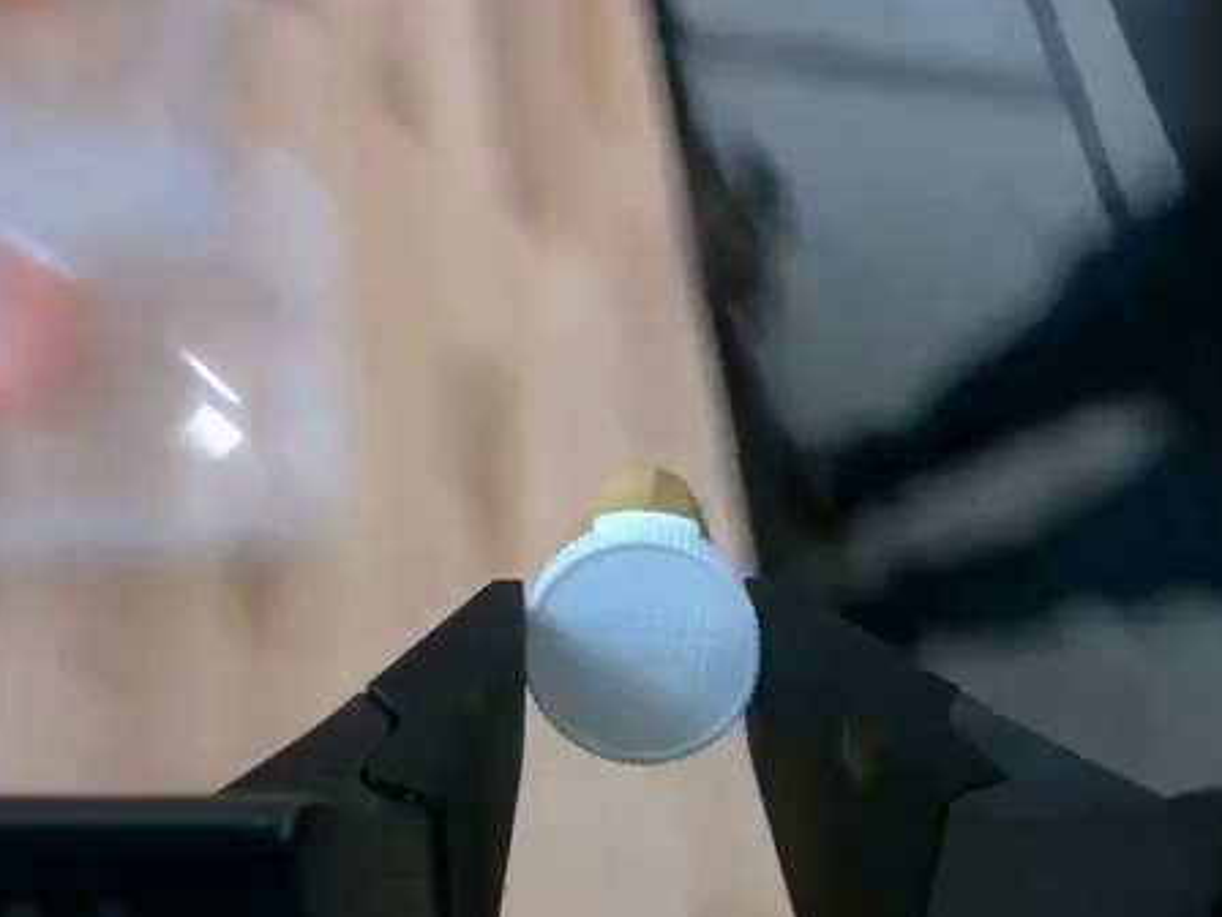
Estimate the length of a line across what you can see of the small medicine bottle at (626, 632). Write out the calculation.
True size ≈ 2.5 cm
Edges: (530, 687), (734, 571)
Size in pixels = sqrt((734 - 530)^2 + (687 - 571)^2) = 235 px
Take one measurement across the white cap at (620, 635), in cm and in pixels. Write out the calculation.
True size ≈ 2.5 cm
Edges: (530, 687), (734, 571)
Size in pixels = sqrt((734 - 530)^2 + (687 - 571)^2) = 235 px
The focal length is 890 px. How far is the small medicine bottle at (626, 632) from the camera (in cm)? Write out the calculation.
Distance = focal length * true size / size in pixels = 890 * 2.5 / 235 = 9.5 cm
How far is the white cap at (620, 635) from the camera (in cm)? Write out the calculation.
Distance = focal length * true size / size in pixels = 890 * 2.5 / 235 = 9.5 cm
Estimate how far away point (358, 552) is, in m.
0.381
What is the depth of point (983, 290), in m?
1.634
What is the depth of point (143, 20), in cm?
41.7
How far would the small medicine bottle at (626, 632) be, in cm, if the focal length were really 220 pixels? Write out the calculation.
Distance = focal length * true size / size in pixels = 220 * 2.5 / 235 = 2.3 cm
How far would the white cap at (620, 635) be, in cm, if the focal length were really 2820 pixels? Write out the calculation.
Distance = focal length * true size / size in pixels = 2820 * 2.5 / 235 = 30.0 cm
